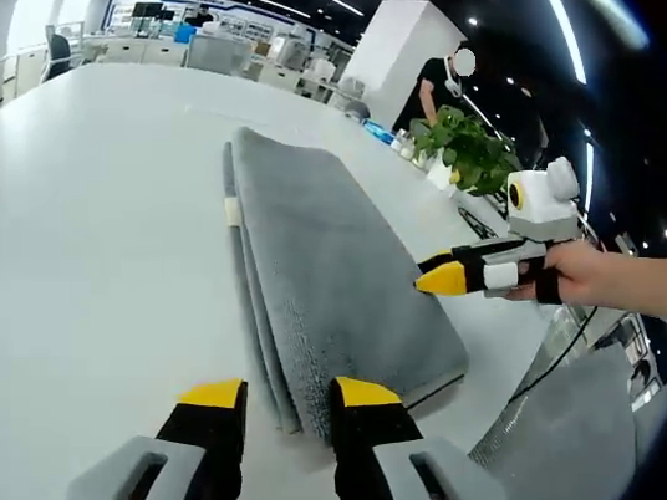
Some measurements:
Prompt: Give me the depth of the surface at (87, 141). (Unit: centimetres) Number only.
Response: 19.4

Prompt: How far does the camera sit from the surface at (322, 268) (centimetres)? Number only.
Response: 20.1

Prompt: Ranking the surface at (469, 289) and the surface at (126, 378) by distance from the camera, which comes out farther?
Response: surface at (469, 289)

Prompt: How long would a straight line from the surface at (469, 289) to the surface at (126, 378) be (centimetres)? Number only.
Response: 26.6

Prompt: What's the spatial distance between the surface at (442, 424) and the surface at (322, 268) (centimetres)? Number only.
Response: 16.7

